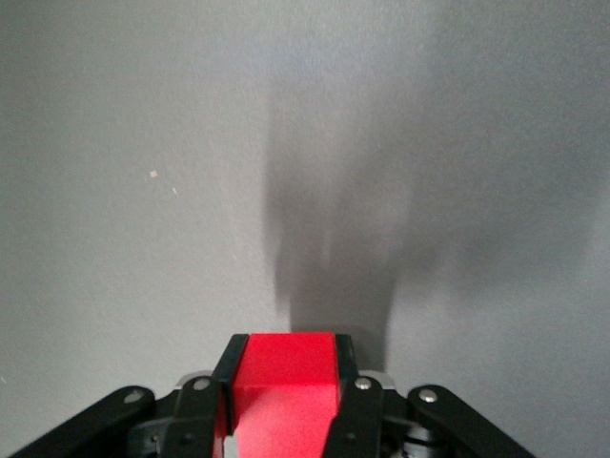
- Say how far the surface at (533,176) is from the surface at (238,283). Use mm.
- 137 millimeters
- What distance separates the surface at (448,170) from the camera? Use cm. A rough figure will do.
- 15 centimeters
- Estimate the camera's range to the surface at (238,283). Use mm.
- 181 millimeters
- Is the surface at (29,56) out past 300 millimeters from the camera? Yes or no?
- no
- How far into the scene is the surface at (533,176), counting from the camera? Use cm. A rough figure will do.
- 15 centimeters
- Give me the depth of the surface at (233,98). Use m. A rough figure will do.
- 0.16 meters
